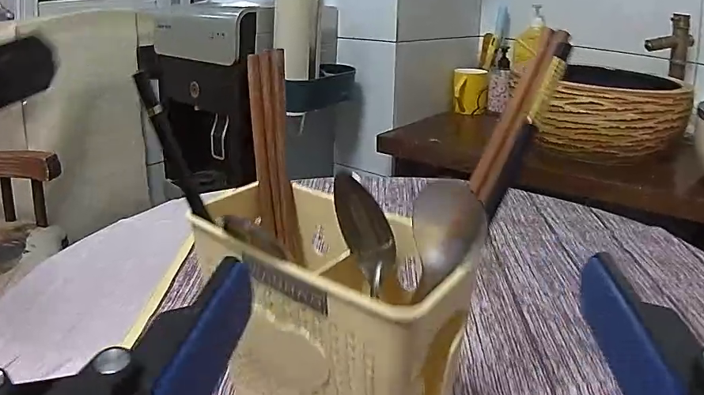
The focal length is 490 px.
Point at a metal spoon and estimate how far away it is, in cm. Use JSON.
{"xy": [450, 223], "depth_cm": 19.7}
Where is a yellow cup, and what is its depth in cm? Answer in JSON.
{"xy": [467, 80], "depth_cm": 116.3}
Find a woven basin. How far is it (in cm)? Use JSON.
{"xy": [603, 115], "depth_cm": 77.0}
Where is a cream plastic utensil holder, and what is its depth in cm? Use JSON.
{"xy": [340, 376], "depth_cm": 19.6}
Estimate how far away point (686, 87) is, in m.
0.840
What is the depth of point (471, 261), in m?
0.204
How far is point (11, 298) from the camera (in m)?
0.326
